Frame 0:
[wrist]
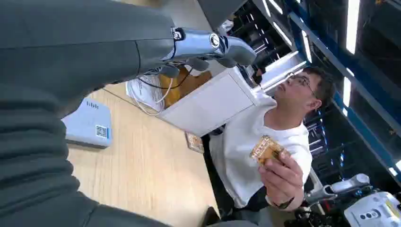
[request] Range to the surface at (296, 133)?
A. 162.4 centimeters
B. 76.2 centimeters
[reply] B
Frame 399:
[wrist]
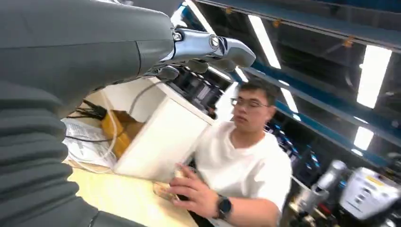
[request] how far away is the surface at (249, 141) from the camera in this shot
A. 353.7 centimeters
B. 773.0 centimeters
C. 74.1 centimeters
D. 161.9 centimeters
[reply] C
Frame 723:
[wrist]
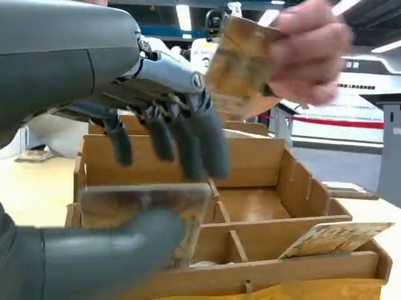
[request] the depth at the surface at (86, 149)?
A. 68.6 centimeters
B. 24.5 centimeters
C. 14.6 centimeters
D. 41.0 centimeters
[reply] B
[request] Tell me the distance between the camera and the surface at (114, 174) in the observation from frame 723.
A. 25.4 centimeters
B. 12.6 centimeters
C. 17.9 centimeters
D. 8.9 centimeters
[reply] A
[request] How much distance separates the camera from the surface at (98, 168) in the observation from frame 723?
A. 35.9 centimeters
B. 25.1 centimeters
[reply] B
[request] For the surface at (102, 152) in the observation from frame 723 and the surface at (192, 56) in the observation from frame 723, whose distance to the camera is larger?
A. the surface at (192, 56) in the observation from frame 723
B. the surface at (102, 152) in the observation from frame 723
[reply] A
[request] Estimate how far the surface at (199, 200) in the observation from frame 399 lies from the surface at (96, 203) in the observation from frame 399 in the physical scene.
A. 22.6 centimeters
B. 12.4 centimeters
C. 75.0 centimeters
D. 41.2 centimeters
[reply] A
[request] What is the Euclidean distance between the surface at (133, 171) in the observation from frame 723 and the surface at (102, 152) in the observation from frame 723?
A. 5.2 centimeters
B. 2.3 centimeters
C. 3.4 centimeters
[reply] C
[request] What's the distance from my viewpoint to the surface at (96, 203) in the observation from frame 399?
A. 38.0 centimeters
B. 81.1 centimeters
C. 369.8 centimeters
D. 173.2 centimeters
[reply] A
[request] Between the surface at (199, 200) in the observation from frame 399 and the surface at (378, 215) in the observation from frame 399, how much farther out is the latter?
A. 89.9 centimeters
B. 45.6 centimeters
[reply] A
